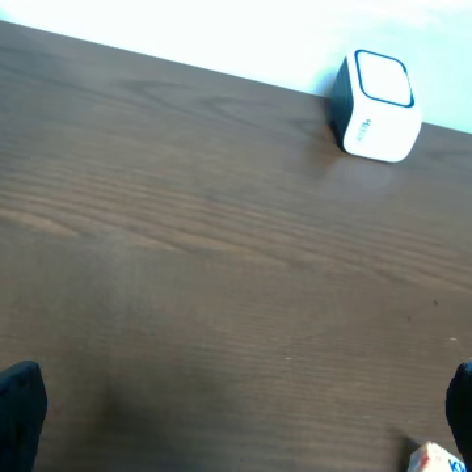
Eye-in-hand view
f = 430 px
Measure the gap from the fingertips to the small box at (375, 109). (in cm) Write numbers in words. forty-four centimetres
